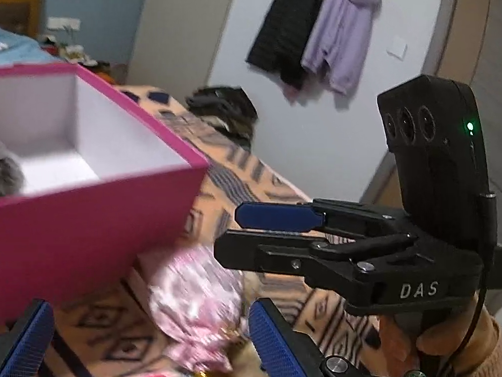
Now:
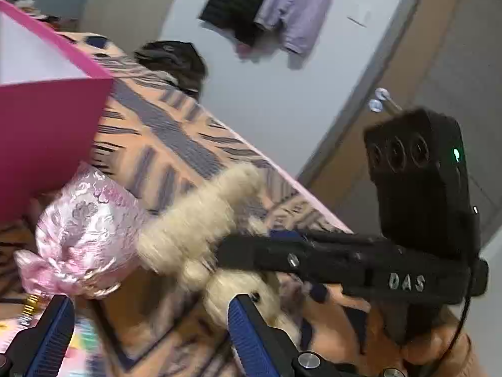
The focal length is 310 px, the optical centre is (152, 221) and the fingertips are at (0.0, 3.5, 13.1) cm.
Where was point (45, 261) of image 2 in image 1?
[177, 335]
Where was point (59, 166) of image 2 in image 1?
[153, 237]
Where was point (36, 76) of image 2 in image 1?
[127, 152]
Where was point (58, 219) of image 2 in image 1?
[173, 295]
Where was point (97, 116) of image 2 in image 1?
[192, 197]
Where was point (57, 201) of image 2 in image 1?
[166, 277]
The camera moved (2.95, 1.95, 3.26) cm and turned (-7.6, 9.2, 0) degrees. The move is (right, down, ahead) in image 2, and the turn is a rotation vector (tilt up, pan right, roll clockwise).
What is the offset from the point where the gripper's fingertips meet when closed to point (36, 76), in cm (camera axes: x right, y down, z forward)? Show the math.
In image 1: (127, 152)
Lens distortion: too large to triangulate
Depth by eye ≈ 25.3 cm
Right of the camera ≈ -10.8 cm
Down from the camera ≈ -13.6 cm
From the fingertips = (right, down, depth) - fingertips = (-10.8, -13.6, 25.3) - (0.0, 3.5, 13.1) = (-10.8, -17.1, 12.2) cm
Would the fingertips close on that exact spot? no
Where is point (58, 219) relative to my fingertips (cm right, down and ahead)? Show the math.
In image 1: (173, 295)
Lens distortion: small
Corrected for the turn = (173, 295) rotated by (7.6, -9.2, 0) degrees = (123, 253)
Shift in x = 123 - 58 = 65 px
Pixels from centre = 123 - 152 = -29 px
Depth = (focal length · move right - pixels from centre · move ahead) / shift = (310 · 2.95 - (-29) · 3.26) / 65 = (914.5 - (-94.54)) / 65 = 1009.04 / 65 = 15.5 cm
Right of the camera = (x - centre x) · depth / focal length = (58 - 152) · 15.5 / 310 = -4.7 cm
Down from the camera = (y - centre y) · depth / focal length = (219 - 221) · 15.5 / 310 = -0.1 cm
From the fingertips = (right, down, depth) - fingertips = (-4.7, -0.1, 15.5) - (0.0, 3.5, 13.1) = (-4.7, -3.6, 2.4) cm
Would the fingertips close on that exact spot? no
